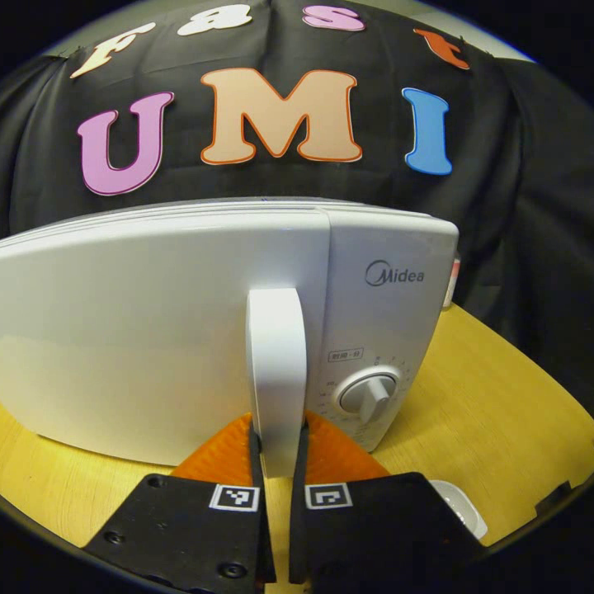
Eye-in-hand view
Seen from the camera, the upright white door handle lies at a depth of 4 in.
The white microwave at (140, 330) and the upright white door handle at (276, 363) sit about 3 in from each other.
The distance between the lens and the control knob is 5 in.
